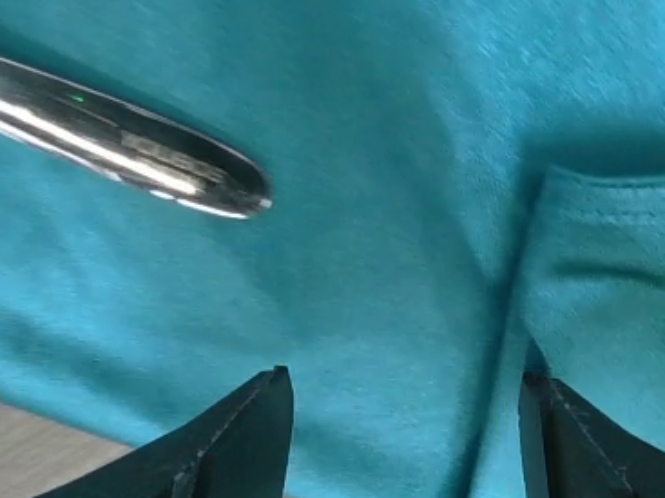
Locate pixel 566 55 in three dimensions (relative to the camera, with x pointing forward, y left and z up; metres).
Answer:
(0.131, -0.044, 0.036)

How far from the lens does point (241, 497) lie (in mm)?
110

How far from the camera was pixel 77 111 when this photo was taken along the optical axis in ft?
0.459

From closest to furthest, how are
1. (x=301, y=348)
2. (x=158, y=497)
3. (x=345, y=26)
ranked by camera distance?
(x=158, y=497)
(x=345, y=26)
(x=301, y=348)

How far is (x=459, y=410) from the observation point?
0.167m

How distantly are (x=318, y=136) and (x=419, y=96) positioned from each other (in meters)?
0.021

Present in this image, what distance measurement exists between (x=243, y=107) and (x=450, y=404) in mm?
83

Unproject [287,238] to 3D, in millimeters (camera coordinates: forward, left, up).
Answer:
(150, 9, 2)

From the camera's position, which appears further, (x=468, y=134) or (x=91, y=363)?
(x=91, y=363)

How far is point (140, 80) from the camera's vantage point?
0.138m

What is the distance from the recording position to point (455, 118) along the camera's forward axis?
0.138m

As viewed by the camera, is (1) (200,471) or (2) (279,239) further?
(2) (279,239)

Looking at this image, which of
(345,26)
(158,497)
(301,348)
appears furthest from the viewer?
(301,348)

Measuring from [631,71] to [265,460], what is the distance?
9.9 cm

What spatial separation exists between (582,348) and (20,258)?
12.1cm

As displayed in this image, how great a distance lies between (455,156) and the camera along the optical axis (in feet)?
0.463

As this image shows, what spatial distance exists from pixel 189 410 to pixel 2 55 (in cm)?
8.2

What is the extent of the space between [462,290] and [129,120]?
0.075 meters

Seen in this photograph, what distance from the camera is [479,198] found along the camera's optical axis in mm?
145

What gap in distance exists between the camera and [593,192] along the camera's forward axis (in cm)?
14.0

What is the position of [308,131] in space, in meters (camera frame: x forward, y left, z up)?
(0.140, 0.004, 0.022)

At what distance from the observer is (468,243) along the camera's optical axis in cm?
14.9

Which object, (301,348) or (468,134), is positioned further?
(301,348)
